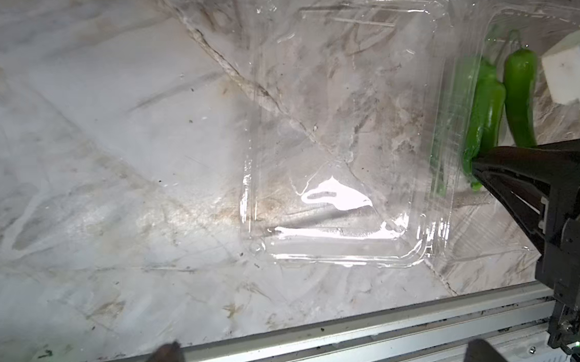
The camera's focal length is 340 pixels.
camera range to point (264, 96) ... 22.8 centimeters
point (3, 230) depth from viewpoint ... 21.3 centimeters
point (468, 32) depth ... 25.4 centimeters
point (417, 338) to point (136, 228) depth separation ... 10.5 centimeters
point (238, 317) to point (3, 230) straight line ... 15.3 centimeters
